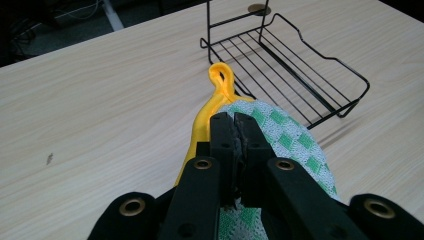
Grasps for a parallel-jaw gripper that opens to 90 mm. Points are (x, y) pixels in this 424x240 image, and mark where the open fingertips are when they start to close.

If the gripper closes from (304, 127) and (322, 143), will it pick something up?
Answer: No

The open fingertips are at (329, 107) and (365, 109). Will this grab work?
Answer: No

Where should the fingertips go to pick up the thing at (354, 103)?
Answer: [[342, 96], [365, 105]]

